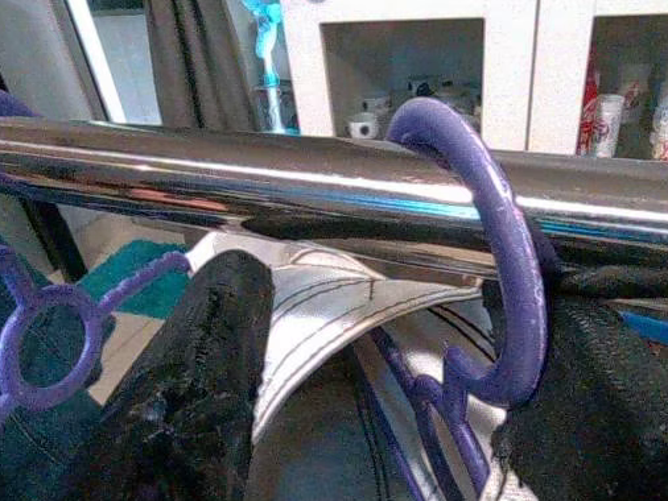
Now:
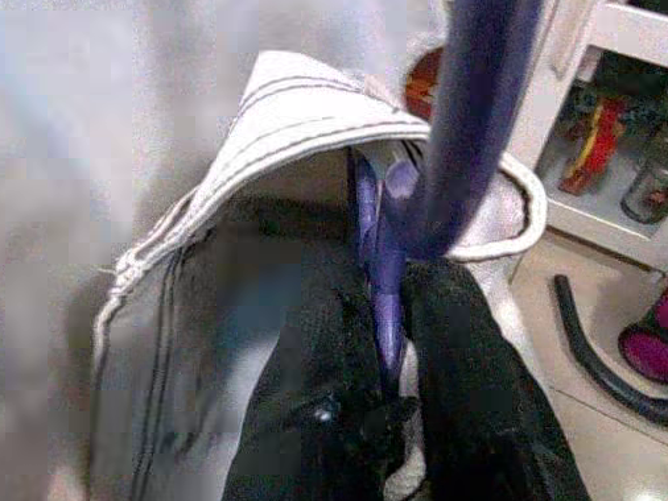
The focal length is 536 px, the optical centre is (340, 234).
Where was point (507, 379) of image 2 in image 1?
on the gripper
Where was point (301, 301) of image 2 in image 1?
on the gripper
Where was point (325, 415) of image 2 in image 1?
moved
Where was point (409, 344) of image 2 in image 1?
moved
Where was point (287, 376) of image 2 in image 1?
on the gripper
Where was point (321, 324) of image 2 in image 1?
on the gripper
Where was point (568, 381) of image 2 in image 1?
out of view
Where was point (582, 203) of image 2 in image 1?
hidden
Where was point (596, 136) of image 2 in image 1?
hidden
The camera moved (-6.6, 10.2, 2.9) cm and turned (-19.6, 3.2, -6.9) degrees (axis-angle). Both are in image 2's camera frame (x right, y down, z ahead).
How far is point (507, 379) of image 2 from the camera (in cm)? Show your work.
Same point in image 1: it moves with the camera, so can't triangulate
Depth ≈ 6.5 cm
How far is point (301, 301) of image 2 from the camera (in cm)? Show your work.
Same point in image 1: it moves with the camera, so can't triangulate
Depth ≈ 7.7 cm
